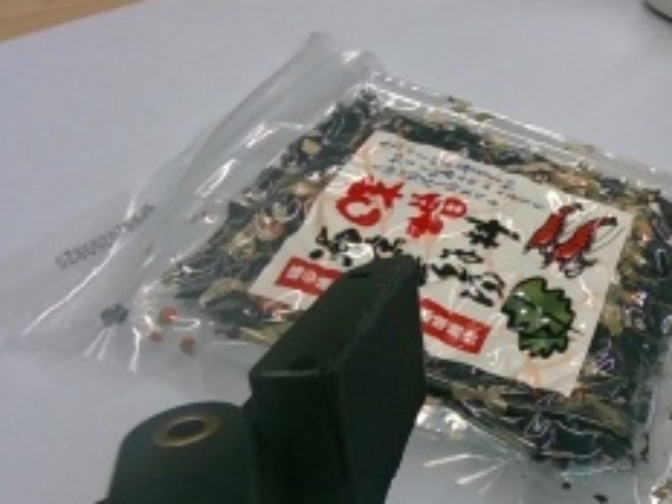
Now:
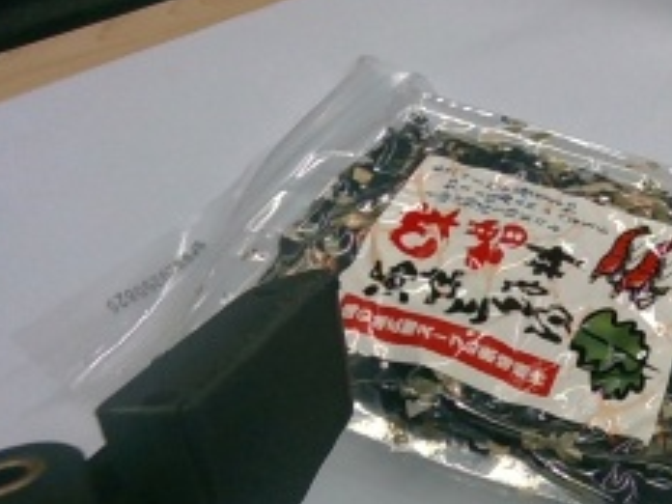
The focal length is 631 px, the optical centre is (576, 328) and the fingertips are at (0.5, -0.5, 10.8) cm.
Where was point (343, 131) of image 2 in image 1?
[293, 105]
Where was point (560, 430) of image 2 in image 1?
[488, 383]
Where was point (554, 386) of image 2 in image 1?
[485, 345]
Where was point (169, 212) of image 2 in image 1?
[115, 176]
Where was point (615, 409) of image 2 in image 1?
[540, 366]
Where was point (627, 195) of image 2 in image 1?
[563, 175]
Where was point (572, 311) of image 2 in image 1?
[504, 278]
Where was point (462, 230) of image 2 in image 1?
[405, 201]
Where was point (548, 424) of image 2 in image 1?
[478, 378]
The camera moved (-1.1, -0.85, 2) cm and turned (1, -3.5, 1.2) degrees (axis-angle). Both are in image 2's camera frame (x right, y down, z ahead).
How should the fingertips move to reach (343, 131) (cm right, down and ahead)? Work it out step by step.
In image 1: (293, 105)
Lens distortion: small
Without the rotation = (293, 105) rotated by (-1, 3.5, -1.2) degrees = (335, 128)
Parallax in x = 335 - 343 = -8 px, too small to triangulate
Estimated depth ≈ 26.9 cm
Right of the camera = (x - centre x) · depth / focal length = (343 - 576) · 26.9 / 631 = -9.9 cm
Down from the camera = (y - centre y) · depth / focal length = (131 - 328) · 26.9 / 631 = -8.4 cm
Offset = (right, down, depth) - fingertips = (-9.9, -8.4, 26.9) - (0.5, -0.5, 10.8) = (-10.4, -7.9, 16.1) cm
Would the fingertips close on that exact spot? no
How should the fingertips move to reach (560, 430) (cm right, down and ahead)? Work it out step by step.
In image 1: (488, 383)
Lens distortion: small
Without the rotation = (488, 383) rotated by (-1, 3.5, -1.2) degrees = (528, 395)
Parallax in y = 395 - 430 = -35 px
Pixels from centre = 395 - 328 = 67 px
Depth = (focal length · move down - pixels from centre · move ahead) / parallax = (631 · (-0.85) - 67 · 2) / (-35) = (-536.35 - 134) / (-35) = -670.35 / (-35) = 19.2 cm
Right of the camera = (x - centre x) · depth / focal length = (560 - 576) · 19.2 / 631 = -0.5 cm
Down from the camera = (y - centre y) · depth / focal length = (430 - 328) · 19.2 / 631 = 3.1 cm
Offset = (right, down, depth) - fingertips = (-0.5, 3.1, 19.2) - (0.5, -0.5, 10.8) = (-1.0, 3.6, 8.4) cm
Would the fingertips close on that exact spot? no
